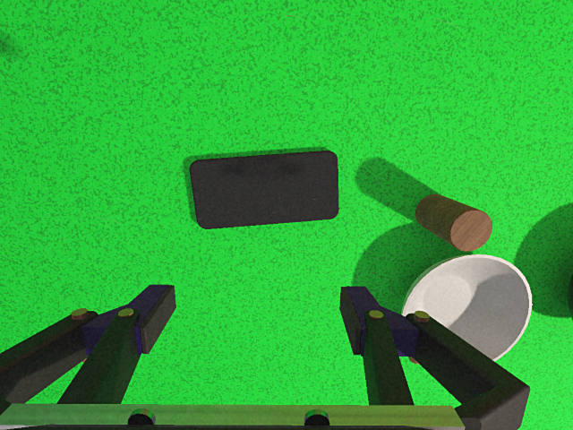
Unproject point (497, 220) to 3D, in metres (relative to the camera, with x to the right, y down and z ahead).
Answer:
(0.229, 0.006, 0.347)

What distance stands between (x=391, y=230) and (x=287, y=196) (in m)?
0.119

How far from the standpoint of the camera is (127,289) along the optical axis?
34.2 cm

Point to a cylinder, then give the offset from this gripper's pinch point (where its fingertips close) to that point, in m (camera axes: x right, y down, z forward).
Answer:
[454, 221], offset (0.155, -0.028, 0.141)

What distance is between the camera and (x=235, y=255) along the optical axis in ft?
1.114

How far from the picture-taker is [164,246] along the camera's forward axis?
33.2 centimetres

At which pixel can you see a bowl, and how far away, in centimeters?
(474, 300), 36.7 centimeters

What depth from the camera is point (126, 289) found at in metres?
0.342

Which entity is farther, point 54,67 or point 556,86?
point 556,86

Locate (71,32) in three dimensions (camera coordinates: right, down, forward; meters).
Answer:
(-0.186, -0.158, 0.277)

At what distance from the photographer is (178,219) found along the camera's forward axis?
32.5 centimetres

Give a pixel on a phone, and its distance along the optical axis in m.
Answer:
(265, 189), 0.314 m

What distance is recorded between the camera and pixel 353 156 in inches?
12.57

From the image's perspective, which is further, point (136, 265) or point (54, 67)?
point (136, 265)

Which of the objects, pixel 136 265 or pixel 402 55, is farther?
pixel 136 265

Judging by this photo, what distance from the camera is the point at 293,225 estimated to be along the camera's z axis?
1.098ft

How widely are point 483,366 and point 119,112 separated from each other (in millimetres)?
325

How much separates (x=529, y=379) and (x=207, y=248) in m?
0.435

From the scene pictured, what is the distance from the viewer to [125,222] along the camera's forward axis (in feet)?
1.060

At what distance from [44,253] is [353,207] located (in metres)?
0.321
